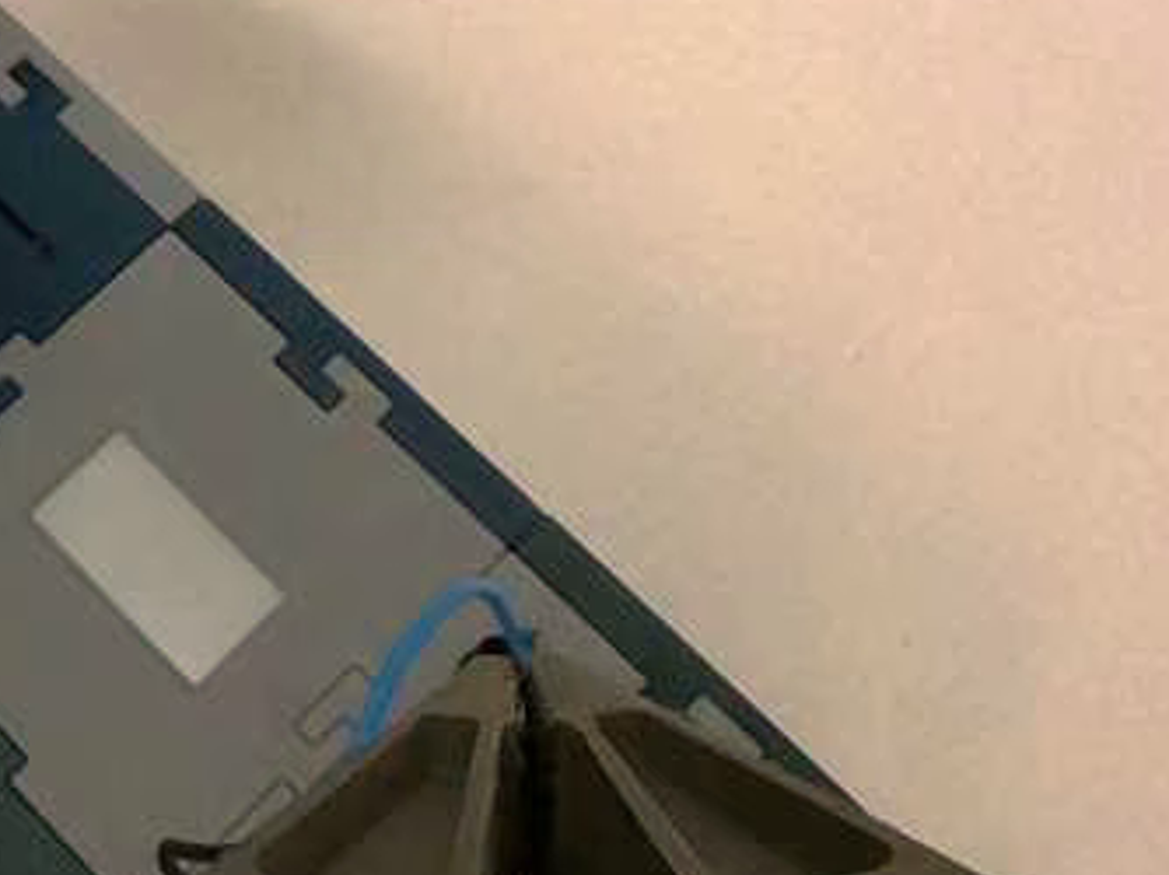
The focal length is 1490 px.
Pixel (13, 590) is 8.6 cm above the table.
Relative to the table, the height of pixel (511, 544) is 8.6 cm.
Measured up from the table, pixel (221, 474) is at 8.5 cm.
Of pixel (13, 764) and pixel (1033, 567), pixel (13, 764) is higher.
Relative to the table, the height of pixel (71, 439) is 8.6 cm.
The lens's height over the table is 37.1 cm.
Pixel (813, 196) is 0.0 cm above the table.
